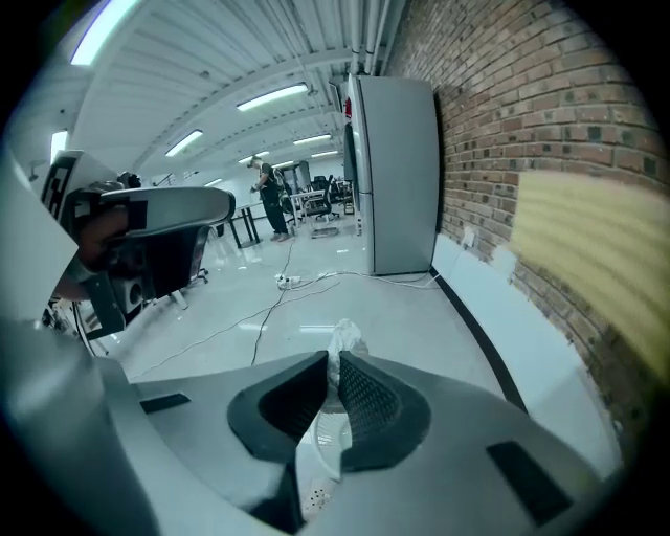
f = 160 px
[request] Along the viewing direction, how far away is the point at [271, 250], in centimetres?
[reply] about 239.7 centimetres
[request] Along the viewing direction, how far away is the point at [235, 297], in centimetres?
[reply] about 133.3 centimetres
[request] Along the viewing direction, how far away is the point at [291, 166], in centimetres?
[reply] about 403.1 centimetres
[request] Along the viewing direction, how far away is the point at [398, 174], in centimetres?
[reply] about 91.0 centimetres
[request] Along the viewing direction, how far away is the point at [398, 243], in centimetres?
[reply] about 116.2 centimetres
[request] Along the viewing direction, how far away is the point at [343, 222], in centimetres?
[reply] about 345.2 centimetres
